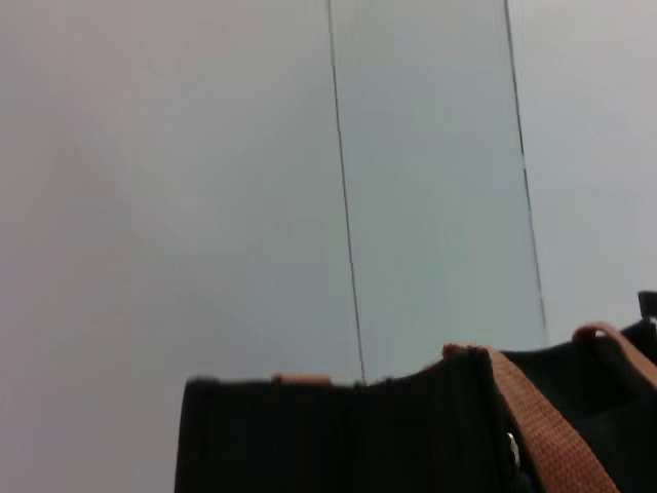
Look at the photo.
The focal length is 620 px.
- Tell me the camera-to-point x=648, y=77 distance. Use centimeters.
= 82.6
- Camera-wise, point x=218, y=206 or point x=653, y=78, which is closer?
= point x=218, y=206
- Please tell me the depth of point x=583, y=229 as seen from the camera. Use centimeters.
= 86.5
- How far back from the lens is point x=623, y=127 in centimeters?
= 84.2
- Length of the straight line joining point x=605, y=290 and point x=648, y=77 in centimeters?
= 28.5
